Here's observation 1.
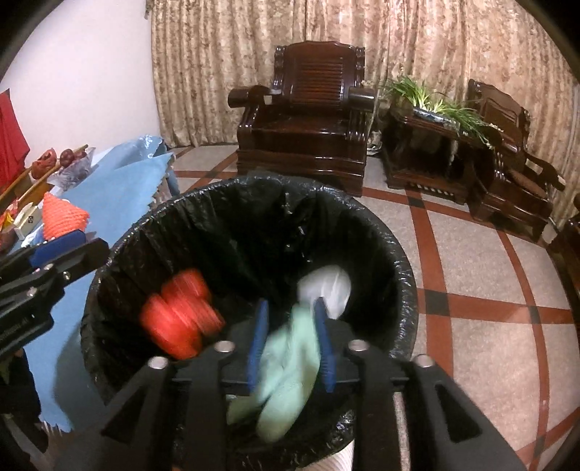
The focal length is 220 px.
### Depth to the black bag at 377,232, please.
22.3 cm

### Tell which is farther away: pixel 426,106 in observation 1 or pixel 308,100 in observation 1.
Pixel 308,100 in observation 1

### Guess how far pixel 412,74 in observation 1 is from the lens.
116.1 cm

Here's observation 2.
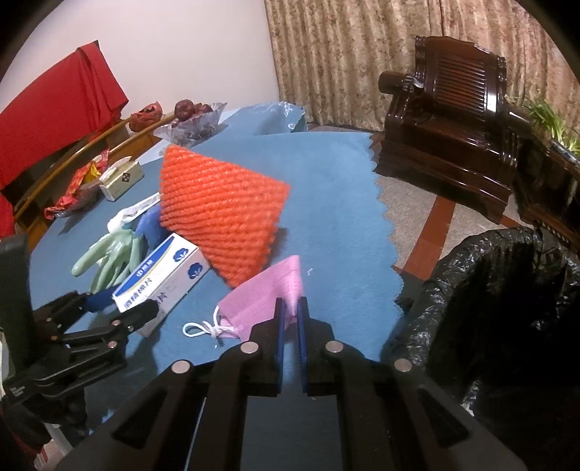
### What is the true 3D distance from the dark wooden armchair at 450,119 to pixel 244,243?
165.4 cm

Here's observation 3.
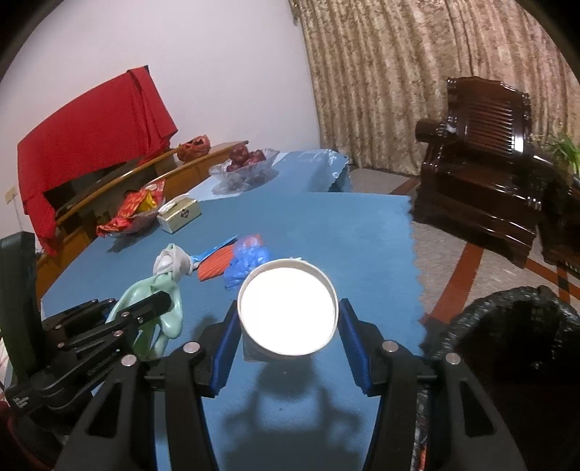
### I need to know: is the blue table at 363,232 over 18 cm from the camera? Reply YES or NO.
YES

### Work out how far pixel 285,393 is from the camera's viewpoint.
19.9 cm

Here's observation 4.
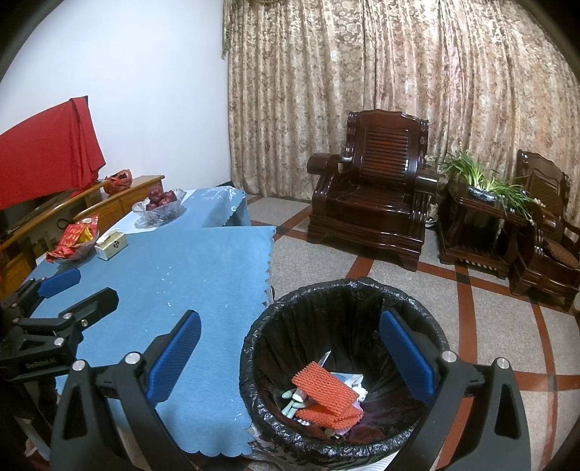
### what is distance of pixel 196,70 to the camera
176.7 cm

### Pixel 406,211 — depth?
123.6 cm

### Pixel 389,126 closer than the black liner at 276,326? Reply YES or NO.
NO

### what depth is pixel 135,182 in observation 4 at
150.3 cm

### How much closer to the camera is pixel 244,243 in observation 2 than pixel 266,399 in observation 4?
8.1 cm

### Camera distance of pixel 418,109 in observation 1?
103.0 cm

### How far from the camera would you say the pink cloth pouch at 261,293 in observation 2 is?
13.4 cm

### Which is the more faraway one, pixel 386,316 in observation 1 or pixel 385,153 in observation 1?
Pixel 385,153 in observation 1

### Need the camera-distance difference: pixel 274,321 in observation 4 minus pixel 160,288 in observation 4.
-10.6 cm

